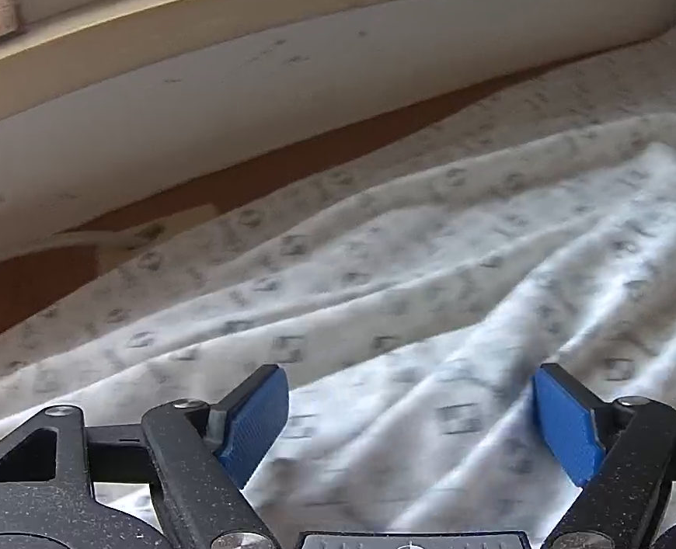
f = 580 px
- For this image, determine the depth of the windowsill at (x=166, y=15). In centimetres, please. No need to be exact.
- The depth is 26 cm.
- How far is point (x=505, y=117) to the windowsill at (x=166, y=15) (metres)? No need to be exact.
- I'd say 0.21 m.
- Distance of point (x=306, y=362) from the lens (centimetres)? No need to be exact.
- It's roughly 19 cm from the lens.
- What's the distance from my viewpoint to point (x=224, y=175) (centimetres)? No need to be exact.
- The camera is 34 cm from point (x=224, y=175).
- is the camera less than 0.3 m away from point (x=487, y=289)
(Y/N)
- Y
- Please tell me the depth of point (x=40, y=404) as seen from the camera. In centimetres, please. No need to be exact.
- Depth: 19 cm.
